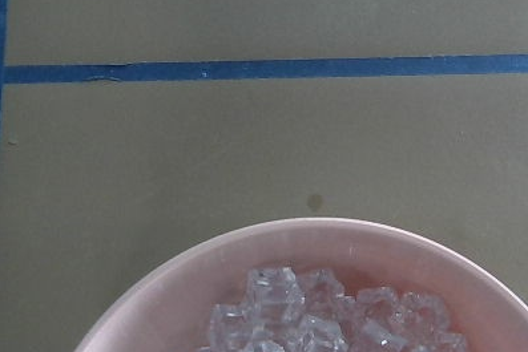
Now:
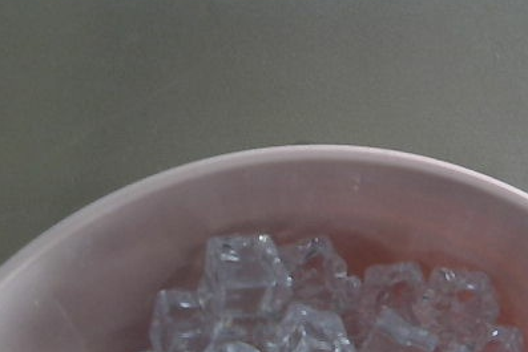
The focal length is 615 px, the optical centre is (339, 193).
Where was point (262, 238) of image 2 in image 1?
[285, 270]
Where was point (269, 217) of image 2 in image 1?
[290, 256]
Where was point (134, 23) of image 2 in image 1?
[194, 106]
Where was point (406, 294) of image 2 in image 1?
[384, 309]
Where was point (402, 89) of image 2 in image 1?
[390, 156]
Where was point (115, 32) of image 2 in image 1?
[180, 113]
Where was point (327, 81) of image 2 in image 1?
[335, 150]
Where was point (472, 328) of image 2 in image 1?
[429, 334]
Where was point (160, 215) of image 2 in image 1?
[221, 258]
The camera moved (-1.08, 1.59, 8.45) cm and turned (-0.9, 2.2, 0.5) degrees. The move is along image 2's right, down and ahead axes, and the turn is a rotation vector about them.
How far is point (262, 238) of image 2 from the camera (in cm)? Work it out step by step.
Match in image 1: (285, 270)
Lens distortion: small
Without the rotation = (285, 270) rotated by (0.9, -2.2, -0.5) degrees = (262, 261)
Disparity in y = 261 − 238 = 23 px
Pixels from centre = 261 − 193 = 68 px
Depth = (focal length × move down − pixels from centre × move ahead) ÷ disparity = (615 × 1.59 − 68 × 8.45) ÷ 23 = (977.85 − 574.6) ÷ 23 = 403.25 ÷ 23 = 17.5 cm
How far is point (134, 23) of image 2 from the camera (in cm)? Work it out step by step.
Match in image 1: (194, 106)
Lens distortion: small
Without the rotation = (194, 106) rotated by (0.9, -2.2, -0.5) degrees = (168, 97)
Disparity in y = 97 − 23 = 74 px
Pixels from centre = 97 − 193 = -96 px
Depth = (focal length × move down − pixels from centre × move ahead) ÷ disparity = (615 × 1.59 − (-96) × 8.45) ÷ 74 = (977.85 − (-811.2)) ÷ 74 = 1789.05 ÷ 74 = 24.2 cm
